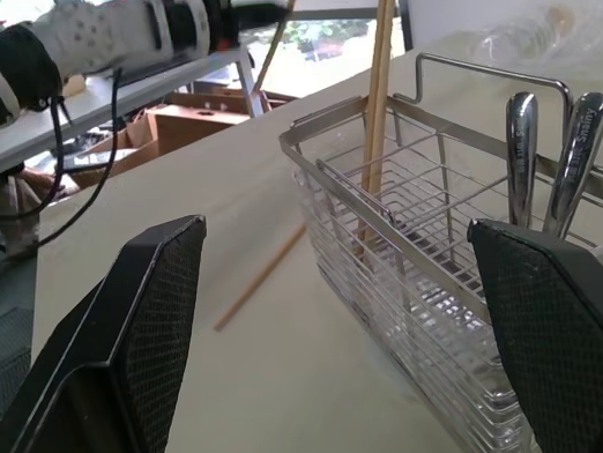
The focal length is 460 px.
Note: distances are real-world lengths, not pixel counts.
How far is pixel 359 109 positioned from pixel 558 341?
26.8 cm

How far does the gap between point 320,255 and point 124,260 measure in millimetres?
310

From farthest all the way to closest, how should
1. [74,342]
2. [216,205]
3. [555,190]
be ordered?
1. [216,205]
2. [555,190]
3. [74,342]

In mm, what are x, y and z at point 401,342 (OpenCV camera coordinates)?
(61, 71, 288)

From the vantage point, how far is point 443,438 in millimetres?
265

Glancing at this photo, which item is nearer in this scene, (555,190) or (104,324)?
(104,324)

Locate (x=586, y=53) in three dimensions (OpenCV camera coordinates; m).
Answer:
(0.323, -0.197, 0.529)

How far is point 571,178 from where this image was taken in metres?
0.191

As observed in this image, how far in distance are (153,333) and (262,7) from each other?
1.400ft

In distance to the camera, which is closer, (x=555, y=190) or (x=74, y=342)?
(x=74, y=342)

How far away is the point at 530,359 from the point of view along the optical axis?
0.261 ft

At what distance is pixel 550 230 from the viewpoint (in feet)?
0.675

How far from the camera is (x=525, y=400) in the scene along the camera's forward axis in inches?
3.20

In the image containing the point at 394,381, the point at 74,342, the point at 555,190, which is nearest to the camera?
the point at 74,342

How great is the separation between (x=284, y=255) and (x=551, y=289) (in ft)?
1.174

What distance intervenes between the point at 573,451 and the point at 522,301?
2.3cm

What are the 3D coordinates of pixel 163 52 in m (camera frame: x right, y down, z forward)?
(-0.122, -0.154, 0.388)

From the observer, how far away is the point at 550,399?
7.4cm

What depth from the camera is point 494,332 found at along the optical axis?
0.093m

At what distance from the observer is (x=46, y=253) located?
52.5cm

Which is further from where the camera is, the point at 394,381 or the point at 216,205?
the point at 216,205

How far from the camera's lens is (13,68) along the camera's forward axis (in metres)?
0.322
